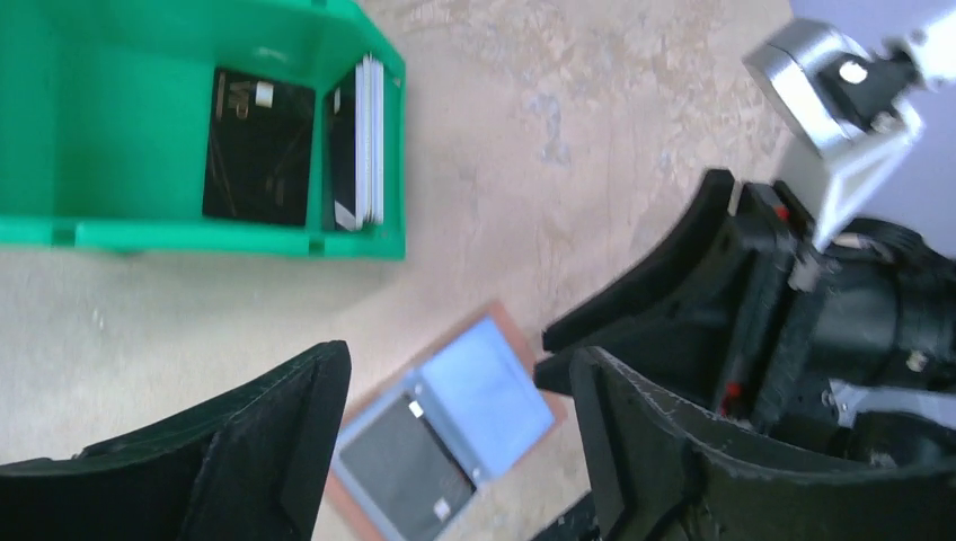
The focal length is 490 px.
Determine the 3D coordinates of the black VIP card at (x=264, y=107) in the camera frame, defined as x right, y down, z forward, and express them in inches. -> (-5.0, -3.8, 10.9)
